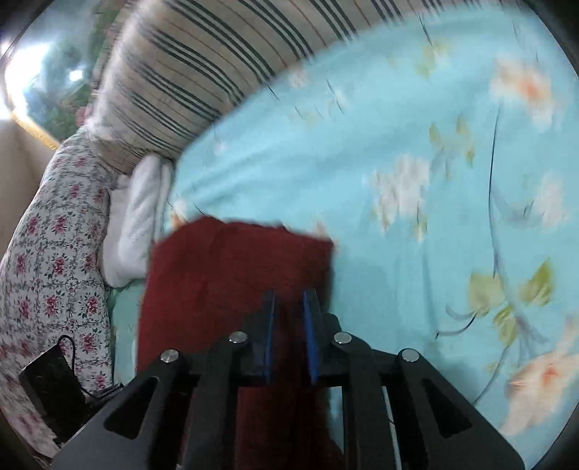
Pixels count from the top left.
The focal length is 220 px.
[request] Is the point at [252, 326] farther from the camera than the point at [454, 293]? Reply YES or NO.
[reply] NO.
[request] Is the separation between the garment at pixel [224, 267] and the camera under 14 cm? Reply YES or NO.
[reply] NO.
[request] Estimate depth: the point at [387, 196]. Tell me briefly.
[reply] Close to 17.6 cm.
